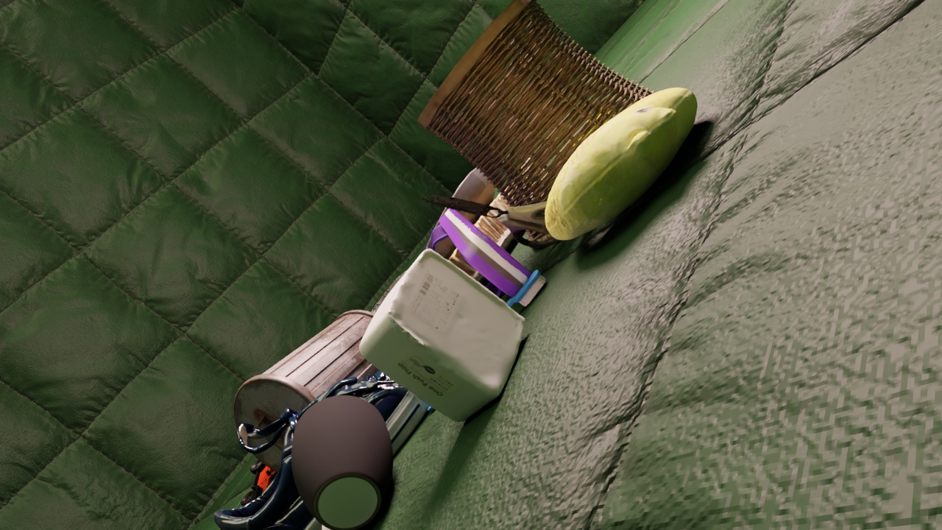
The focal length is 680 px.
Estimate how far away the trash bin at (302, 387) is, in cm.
82.7
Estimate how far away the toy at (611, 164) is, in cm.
56.8
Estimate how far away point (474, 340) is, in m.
0.621
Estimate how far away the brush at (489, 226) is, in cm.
97.8
